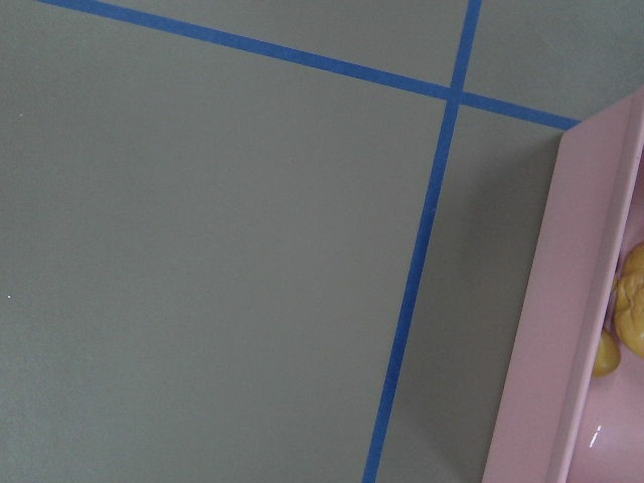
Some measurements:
how far away is the spot at x=361, y=256 from the camera in this shot
Use cm. Roughly is fine. Leave out the unit.
36
Let me know whether the spot at x=114, y=17 is farther from the camera than 20 cm.
Yes.
How much is the distance from the spot at x=412, y=230 to the spot at x=589, y=466? Use cm. Roughly is fine. Leave out the unit.
24
What depth does the camera see the spot at x=166, y=406 at? Use cm. Roughly is fine. Leave out the unit.
35
